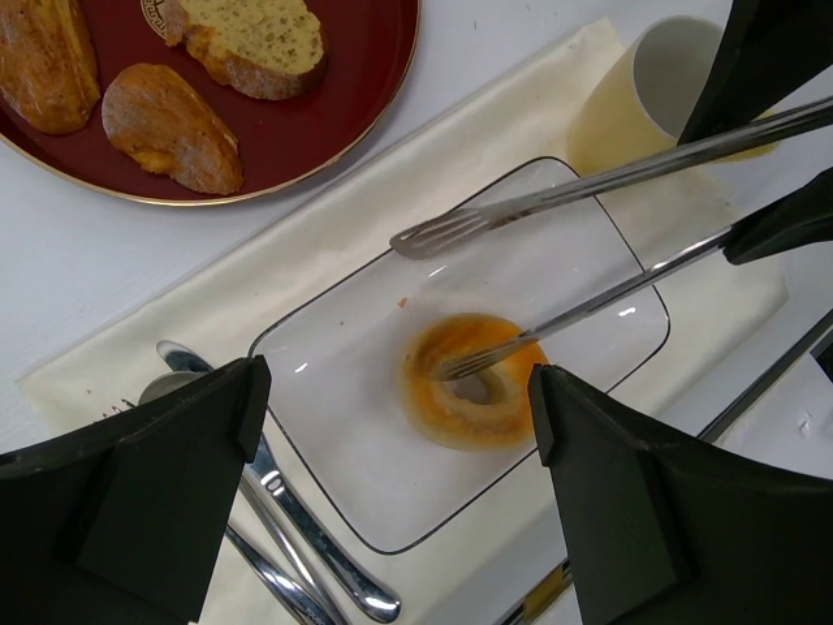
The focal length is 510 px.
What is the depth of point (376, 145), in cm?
35.3
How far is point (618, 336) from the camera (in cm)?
34.5
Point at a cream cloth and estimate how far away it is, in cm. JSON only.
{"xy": [513, 123], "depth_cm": 36.4}
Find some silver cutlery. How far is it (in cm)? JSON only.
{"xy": [374, 599], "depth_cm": 31.5}
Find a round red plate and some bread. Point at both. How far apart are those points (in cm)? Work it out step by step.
Round red plate: at (293, 137), depth ≈ 34.2 cm
Bread: at (158, 120), depth ≈ 30.7 cm
Gap across the image ≈ 7.4 cm
Depth gap = 34.2 - 30.7 = 3.5 cm
Distance = sqrt(gap across the image^2 + depth gap^2) = sqrt(7.4^2 + 3.5^2) = 8.2 cm
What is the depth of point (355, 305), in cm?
32.5
